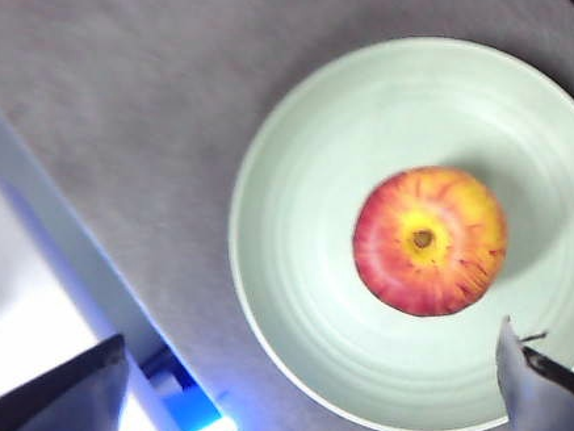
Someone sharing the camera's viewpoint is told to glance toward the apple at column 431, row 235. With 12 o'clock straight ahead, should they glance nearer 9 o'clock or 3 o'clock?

3 o'clock

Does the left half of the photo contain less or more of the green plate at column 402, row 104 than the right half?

less

